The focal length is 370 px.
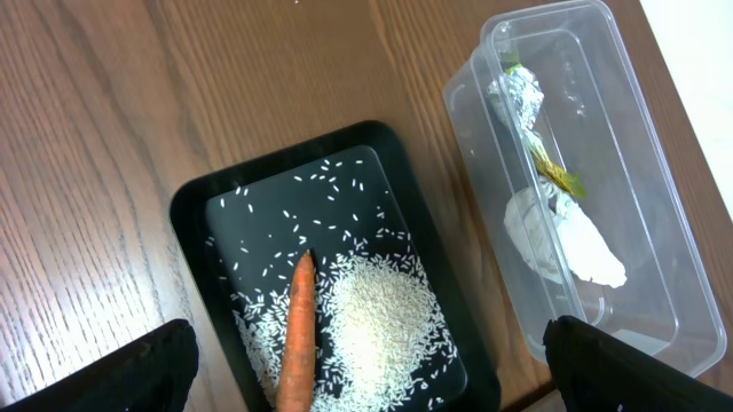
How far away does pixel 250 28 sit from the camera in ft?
1.070

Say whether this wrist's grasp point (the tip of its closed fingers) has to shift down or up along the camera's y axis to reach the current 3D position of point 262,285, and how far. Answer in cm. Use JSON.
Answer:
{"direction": "down", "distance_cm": 3.1}

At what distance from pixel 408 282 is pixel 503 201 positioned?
4.29 inches

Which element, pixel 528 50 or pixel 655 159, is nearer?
pixel 655 159

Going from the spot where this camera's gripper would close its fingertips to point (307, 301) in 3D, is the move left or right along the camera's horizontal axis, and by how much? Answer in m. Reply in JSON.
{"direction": "left", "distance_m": 0.048}

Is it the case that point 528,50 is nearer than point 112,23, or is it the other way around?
point 112,23

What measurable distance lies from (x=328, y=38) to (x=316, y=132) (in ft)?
0.300

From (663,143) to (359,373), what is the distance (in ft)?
1.449

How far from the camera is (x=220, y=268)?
0.298 m

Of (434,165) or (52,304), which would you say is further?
(434,165)

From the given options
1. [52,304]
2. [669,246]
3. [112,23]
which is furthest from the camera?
[669,246]

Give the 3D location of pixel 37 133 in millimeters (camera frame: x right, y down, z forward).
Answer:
(-250, -55, 277)

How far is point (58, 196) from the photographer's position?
27.6 centimetres

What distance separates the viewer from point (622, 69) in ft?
1.020

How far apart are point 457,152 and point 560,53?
132 mm

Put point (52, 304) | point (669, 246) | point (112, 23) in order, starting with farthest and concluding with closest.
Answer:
point (669, 246)
point (112, 23)
point (52, 304)

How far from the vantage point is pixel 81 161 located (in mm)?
282

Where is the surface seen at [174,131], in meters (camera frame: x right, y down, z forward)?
(-0.158, -0.061, 0.301)

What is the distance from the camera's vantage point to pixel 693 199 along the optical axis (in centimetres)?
44.5

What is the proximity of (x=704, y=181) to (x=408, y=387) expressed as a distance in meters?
0.442

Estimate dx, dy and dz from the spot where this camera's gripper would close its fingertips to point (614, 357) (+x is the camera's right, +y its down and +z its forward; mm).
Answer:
(48, -5, -24)

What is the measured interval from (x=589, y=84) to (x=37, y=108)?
0.458 metres

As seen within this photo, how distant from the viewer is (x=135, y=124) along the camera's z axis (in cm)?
29.4

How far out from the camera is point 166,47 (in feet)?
1.005

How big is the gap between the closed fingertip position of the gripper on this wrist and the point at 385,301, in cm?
23.9

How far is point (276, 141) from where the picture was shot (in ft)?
1.051

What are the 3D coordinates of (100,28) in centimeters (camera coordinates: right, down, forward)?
(-21.6, -14.3, 29.6)
